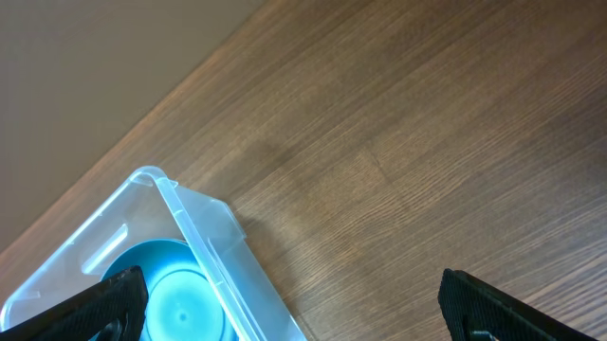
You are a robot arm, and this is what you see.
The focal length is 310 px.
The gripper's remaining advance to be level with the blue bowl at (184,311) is 0.200 meters.
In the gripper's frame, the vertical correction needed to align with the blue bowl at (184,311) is 0.247 meters down.
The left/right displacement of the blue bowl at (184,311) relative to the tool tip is 0.146 meters left.
